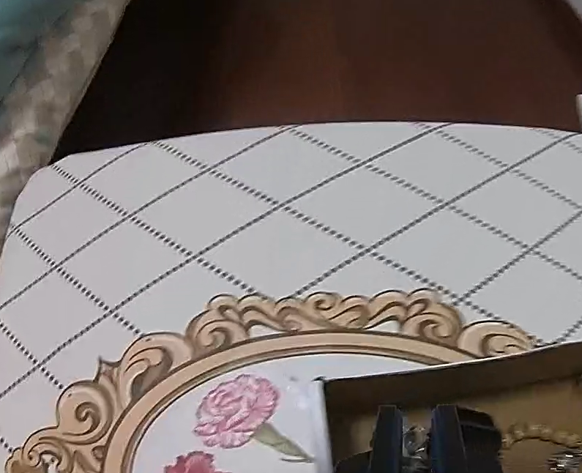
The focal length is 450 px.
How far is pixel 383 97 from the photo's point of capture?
3.122 feet

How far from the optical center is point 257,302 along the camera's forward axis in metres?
0.25

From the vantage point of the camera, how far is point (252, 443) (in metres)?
0.21

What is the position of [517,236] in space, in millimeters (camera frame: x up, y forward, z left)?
(2, 258, -141)

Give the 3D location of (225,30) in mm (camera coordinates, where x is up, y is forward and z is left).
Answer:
(553, 1125, 203)

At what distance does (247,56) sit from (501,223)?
3.070ft

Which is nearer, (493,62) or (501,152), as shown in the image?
(501,152)

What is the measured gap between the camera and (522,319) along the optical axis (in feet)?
0.75

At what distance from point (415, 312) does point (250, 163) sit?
0.15 m

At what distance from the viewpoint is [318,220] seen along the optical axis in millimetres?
274

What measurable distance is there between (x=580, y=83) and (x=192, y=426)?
4.059 ft

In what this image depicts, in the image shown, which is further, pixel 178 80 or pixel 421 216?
pixel 178 80

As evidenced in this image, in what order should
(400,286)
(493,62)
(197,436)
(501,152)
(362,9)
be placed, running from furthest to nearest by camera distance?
(362,9) → (493,62) → (501,152) → (400,286) → (197,436)

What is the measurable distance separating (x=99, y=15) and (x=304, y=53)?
64.7 cm

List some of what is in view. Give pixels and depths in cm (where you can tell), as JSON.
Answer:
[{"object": "silver chain", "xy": [413, 452]}, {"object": "table", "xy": [335, 214], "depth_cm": 27.6}]

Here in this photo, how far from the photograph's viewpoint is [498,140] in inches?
11.79

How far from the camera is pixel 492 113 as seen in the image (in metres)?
0.92

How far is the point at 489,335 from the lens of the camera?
22.7 centimetres
